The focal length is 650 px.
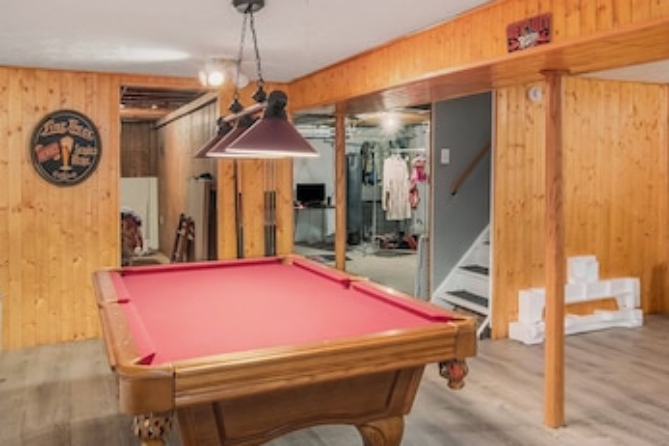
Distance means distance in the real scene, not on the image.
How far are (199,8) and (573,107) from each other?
3992mm

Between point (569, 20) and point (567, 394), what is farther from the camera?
point (567, 394)

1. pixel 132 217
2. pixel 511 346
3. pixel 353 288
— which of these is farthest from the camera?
pixel 132 217

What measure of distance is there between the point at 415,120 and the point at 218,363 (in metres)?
9.37

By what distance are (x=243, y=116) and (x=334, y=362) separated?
6.37 ft

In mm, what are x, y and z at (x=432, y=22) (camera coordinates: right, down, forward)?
(649, -1320, 4167)

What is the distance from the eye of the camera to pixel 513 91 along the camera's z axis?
19.3 feet

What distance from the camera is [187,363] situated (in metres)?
2.27

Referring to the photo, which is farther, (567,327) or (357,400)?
(567,327)

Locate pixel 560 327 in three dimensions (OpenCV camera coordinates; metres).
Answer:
(1.40, 0.65, 3.91)

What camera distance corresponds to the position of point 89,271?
669 cm

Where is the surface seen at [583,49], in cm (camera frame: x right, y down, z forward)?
(129, -90, 318)

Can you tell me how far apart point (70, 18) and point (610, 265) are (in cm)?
540

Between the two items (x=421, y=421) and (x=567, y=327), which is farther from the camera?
(x=567, y=327)

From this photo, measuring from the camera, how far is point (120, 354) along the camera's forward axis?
2428mm

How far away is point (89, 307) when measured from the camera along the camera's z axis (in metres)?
6.70

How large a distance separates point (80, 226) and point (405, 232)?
751 cm

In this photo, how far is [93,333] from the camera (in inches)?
264

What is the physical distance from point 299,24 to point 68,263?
3.59 m

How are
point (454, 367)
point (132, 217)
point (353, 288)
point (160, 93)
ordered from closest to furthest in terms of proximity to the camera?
point (454, 367)
point (353, 288)
point (160, 93)
point (132, 217)

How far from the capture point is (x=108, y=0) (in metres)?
3.91

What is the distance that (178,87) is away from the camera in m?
6.86

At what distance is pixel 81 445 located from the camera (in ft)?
13.2
